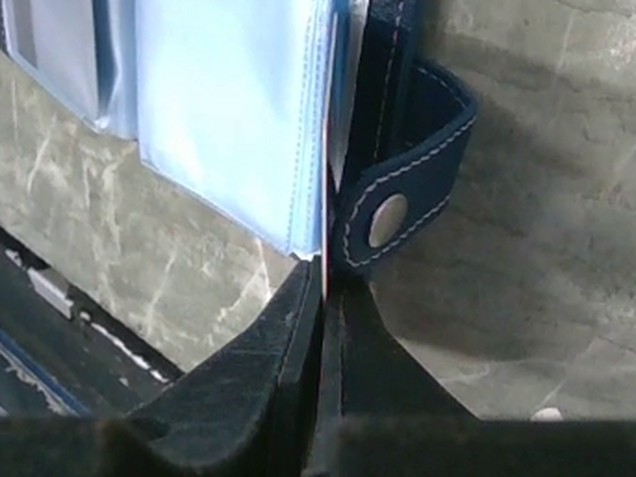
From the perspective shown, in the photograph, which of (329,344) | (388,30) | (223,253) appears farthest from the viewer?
(223,253)

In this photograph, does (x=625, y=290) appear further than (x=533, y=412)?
No

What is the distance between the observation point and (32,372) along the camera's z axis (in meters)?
0.373

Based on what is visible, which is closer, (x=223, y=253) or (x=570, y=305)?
(x=570, y=305)

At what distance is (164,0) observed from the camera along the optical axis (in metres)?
0.178

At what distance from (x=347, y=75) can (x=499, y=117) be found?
0.030 meters

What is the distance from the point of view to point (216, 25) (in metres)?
0.168

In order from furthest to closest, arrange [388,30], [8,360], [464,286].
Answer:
1. [8,360]
2. [464,286]
3. [388,30]

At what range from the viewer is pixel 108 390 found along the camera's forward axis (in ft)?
1.089

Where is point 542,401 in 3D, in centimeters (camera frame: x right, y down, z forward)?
(4.8, 3.4, 17.1)

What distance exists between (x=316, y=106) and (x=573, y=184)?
5.1 centimetres

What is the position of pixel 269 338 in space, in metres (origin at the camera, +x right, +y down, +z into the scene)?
(-0.006, 0.013, 0.104)

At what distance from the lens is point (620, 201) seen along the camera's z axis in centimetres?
13.7

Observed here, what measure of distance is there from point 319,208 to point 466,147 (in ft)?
0.120

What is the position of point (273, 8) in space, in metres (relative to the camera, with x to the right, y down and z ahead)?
(-0.008, -0.045, 0.153)

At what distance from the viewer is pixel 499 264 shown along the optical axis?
0.163 metres

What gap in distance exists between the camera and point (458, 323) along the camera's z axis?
178mm

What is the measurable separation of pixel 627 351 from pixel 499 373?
0.033 m

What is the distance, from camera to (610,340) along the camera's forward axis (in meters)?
0.152

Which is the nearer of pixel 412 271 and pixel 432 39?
pixel 432 39

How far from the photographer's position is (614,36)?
0.410 ft

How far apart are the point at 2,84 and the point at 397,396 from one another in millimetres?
244

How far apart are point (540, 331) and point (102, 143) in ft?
0.496
